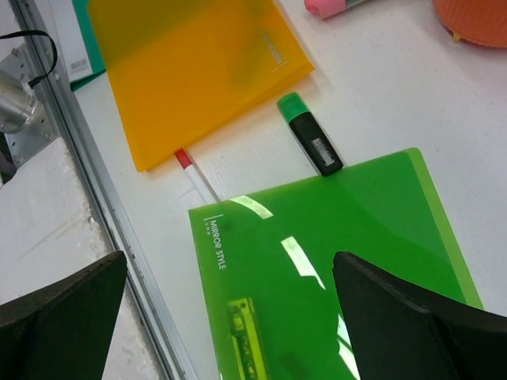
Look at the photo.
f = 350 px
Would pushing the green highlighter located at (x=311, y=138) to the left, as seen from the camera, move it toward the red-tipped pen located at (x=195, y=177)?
Yes
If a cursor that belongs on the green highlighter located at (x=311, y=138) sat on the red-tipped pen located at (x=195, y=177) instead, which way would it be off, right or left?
Left
